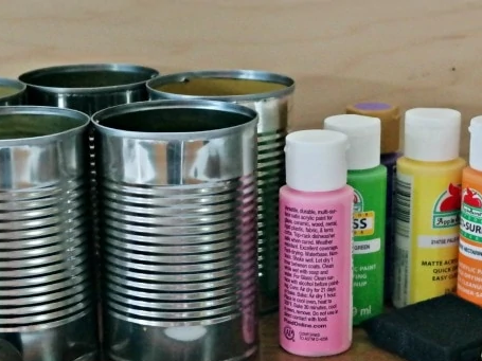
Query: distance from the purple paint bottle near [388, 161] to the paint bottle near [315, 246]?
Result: 8.9 centimeters
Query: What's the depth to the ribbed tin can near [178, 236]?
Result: 73.7 centimeters
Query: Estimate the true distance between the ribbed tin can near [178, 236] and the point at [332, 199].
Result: 7.4 centimeters
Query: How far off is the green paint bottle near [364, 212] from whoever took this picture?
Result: 80.1 centimeters
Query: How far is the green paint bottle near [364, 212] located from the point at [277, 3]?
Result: 13.8 centimeters
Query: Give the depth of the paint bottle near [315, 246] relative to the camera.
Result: 76.5 centimeters
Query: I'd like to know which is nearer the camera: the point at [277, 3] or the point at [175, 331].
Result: the point at [175, 331]
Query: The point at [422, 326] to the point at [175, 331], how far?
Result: 11.6 centimeters
